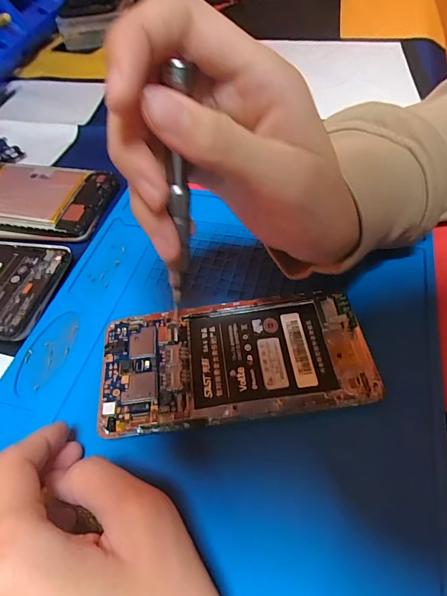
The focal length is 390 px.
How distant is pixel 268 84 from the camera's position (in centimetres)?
13.1

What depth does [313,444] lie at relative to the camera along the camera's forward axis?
18.8cm

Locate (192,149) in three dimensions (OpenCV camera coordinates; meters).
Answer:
(-0.010, -0.050, 0.131)

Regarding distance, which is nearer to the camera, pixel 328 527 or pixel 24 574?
pixel 24 574

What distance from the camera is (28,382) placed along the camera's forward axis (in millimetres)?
215

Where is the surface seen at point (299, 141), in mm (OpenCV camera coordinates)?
(28, -57, 142)

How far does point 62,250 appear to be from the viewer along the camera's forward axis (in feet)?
0.88

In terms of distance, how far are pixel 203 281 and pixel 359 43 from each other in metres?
0.40

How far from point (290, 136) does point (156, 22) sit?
56 millimetres

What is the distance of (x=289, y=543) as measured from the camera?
0.17 meters

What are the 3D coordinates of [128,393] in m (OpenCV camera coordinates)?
(-0.048, 0.048, 0.199)

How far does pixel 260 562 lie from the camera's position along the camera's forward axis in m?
0.16

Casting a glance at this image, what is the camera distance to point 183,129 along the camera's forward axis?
0.419 feet

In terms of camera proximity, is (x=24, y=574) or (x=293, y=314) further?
(x=293, y=314)

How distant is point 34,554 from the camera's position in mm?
107

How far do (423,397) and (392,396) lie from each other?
0.01 metres

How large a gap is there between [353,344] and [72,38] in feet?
1.80

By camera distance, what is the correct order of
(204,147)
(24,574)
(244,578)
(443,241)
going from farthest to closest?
(443,241) > (244,578) > (204,147) > (24,574)

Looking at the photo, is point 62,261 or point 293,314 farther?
point 62,261

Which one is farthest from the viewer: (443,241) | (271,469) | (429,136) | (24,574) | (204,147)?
(443,241)

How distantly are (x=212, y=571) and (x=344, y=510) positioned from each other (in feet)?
0.21

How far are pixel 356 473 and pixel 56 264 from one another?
21.4 cm

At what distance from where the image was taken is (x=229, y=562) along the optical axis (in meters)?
0.16
